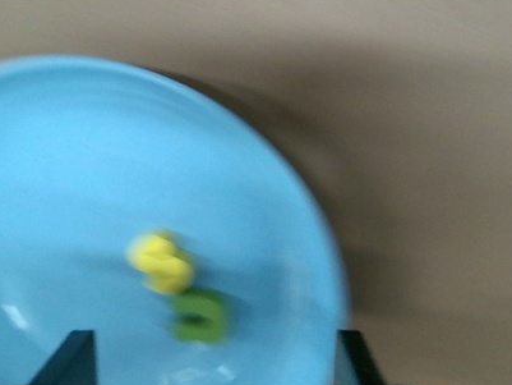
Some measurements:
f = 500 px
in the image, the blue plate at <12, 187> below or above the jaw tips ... above
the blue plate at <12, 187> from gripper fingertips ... 10.9 centimeters
